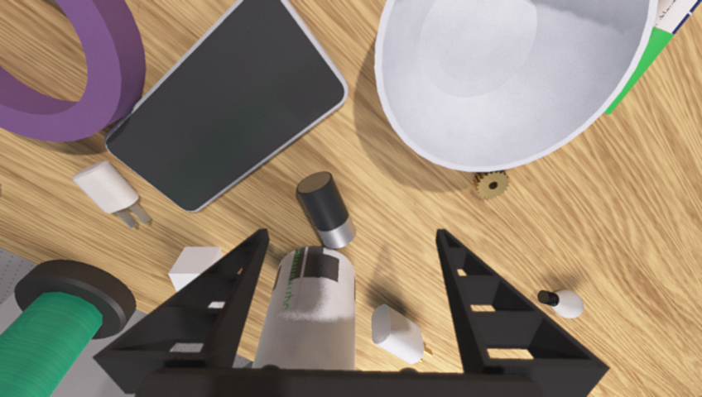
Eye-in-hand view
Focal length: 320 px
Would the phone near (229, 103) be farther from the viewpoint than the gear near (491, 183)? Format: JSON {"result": false}
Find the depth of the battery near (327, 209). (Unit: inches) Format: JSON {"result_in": 8.3}
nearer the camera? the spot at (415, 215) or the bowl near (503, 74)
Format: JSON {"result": "bowl near (503, 74)"}
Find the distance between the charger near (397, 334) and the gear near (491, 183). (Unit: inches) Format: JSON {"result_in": 6.0}
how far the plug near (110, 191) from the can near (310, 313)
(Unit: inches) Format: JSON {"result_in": 6.2}
